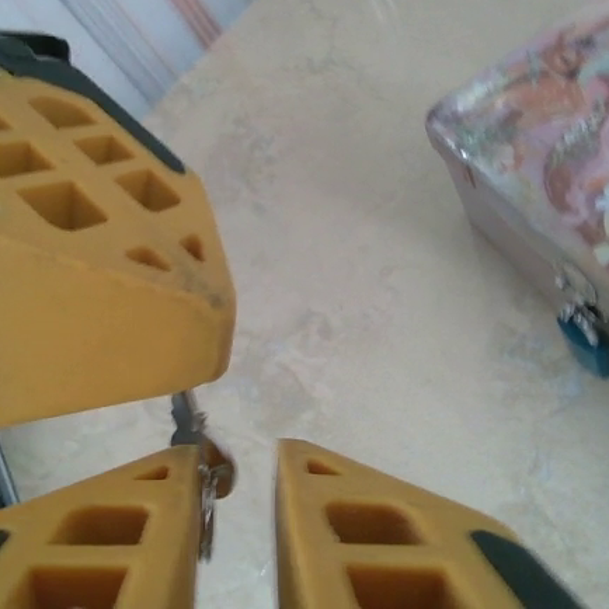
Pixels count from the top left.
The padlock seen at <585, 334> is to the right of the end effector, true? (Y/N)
Y
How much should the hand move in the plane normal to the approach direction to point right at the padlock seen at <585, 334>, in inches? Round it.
You'd move 6 inches right and 2 inches down.
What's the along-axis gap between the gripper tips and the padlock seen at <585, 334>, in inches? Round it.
5 inches more.
